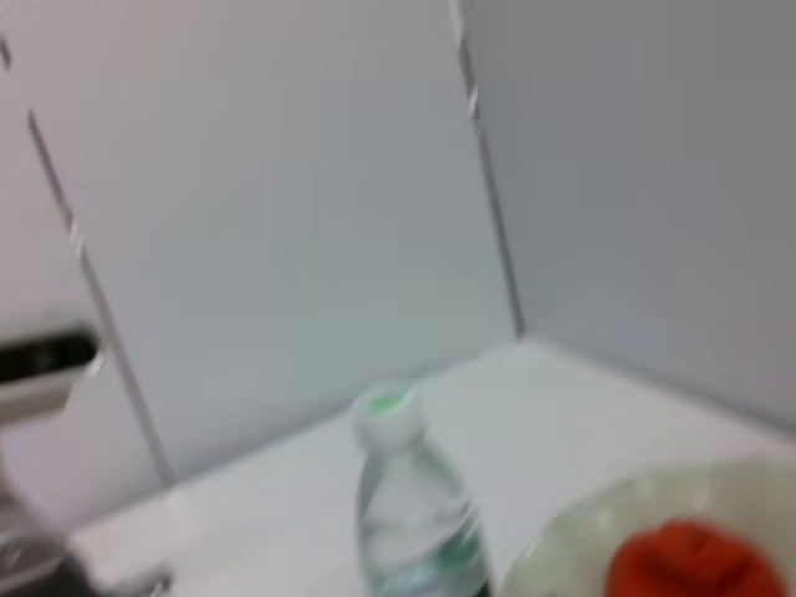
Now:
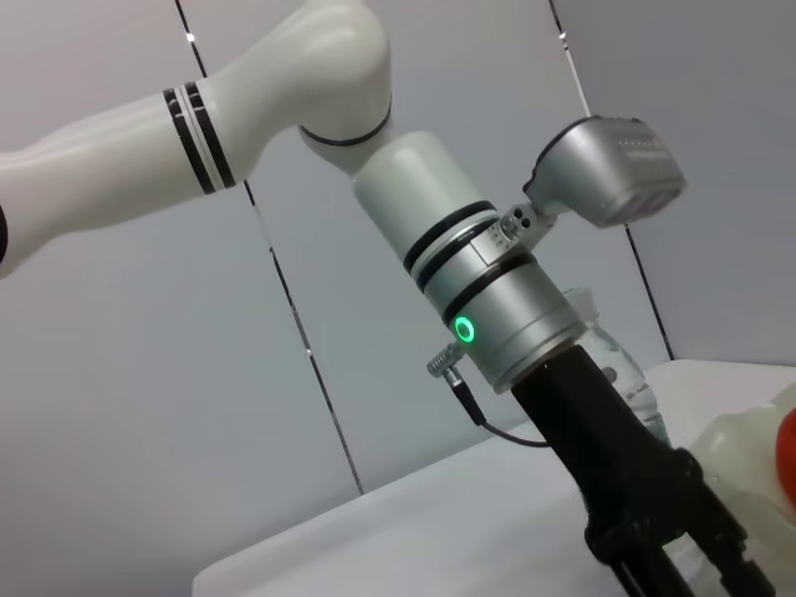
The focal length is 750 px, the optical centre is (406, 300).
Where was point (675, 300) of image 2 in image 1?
[531, 277]
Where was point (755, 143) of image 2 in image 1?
[636, 138]
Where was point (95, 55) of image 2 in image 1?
out of view
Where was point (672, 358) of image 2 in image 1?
[519, 333]
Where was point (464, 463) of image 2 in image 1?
[286, 452]
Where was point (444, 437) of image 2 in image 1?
[268, 415]
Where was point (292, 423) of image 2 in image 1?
[82, 402]
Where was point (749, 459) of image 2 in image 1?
[582, 567]
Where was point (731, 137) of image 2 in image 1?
[612, 124]
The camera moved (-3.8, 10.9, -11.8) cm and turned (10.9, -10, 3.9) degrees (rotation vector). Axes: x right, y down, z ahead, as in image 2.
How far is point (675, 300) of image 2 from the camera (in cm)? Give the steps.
Match in image 1: (531, 277)
Lens distortion: small
Corrected for the turn = (531, 277) rotated by (-10.9, 10, -3.9) degrees = (677, 410)
Parallax in y = 410 - 300 = 110 px
Pixels from centre = 410 - 300 = 110 px
Depth = (focal length × move down - pixels from centre × move ahead) / parallax = (750 × 10.9 - 110 × (-11.8)) / 110 = (8175 - (-1298)) / 110 = 9473 / 110 = 86.1 cm
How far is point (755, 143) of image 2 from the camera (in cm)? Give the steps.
Match in image 1: (636, 138)
Lens distortion: small
Corrected for the turn = (636, 138) rotated by (-10.9, 10, -3.9) degrees = (773, 257)
Parallax in y = 257 - 143 = 114 px
Pixels from centre = 257 - 300 = -43 px
Depth = (focal length × move down - pixels from centre × move ahead) / parallax = (750 × 10.9 - (-43) × (-11.8)) / 114 = (8175 - 507.4) / 114 = 7667.6 / 114 = 67.3 cm
